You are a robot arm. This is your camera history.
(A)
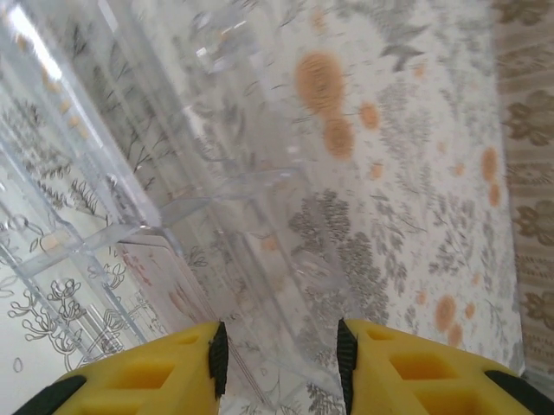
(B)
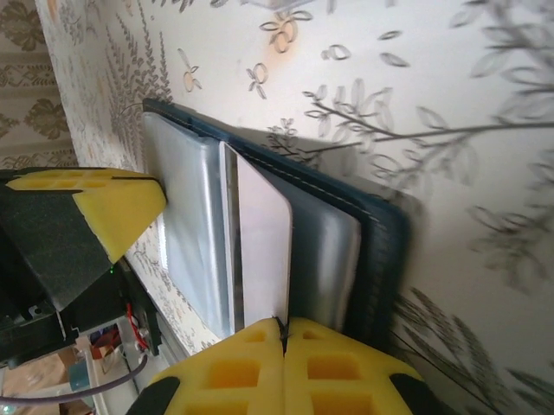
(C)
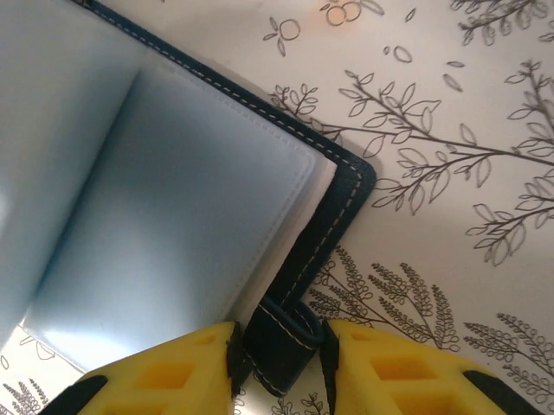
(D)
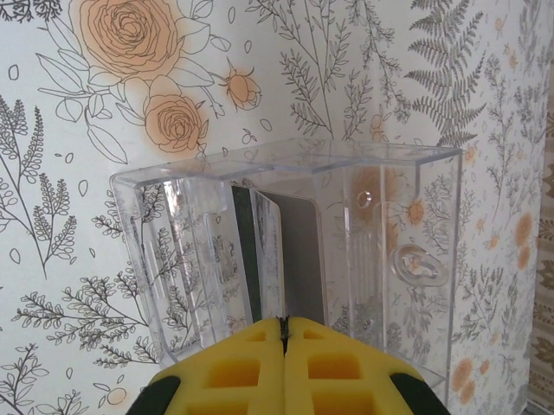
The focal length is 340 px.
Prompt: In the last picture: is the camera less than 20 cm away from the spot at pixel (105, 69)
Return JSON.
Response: {"value": true}

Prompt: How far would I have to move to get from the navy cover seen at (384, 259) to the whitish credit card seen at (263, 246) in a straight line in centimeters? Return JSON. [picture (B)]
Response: {"value_cm": 3.3}

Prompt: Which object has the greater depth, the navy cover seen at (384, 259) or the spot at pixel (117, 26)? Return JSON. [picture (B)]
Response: {"value": "spot at pixel (117, 26)"}

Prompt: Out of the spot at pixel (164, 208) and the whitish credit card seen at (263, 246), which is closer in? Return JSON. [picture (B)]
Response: {"value": "whitish credit card seen at (263, 246)"}

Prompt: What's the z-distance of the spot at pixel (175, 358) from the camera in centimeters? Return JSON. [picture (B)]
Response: {"value_cm": 31.7}

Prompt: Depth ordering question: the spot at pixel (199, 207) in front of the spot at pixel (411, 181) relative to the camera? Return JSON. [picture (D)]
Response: {"value": true}

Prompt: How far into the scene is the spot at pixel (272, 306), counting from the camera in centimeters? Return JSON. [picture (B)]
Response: {"value_cm": 9.5}

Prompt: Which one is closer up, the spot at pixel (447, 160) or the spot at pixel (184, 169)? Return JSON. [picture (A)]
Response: {"value": "spot at pixel (184, 169)"}

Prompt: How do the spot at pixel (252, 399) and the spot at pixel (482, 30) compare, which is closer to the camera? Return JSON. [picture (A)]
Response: {"value": "spot at pixel (252, 399)"}

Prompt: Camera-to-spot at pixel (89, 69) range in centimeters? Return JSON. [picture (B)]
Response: {"value_cm": 29.0}

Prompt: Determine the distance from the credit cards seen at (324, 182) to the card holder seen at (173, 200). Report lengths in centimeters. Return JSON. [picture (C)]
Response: {"value_cm": 4.2}

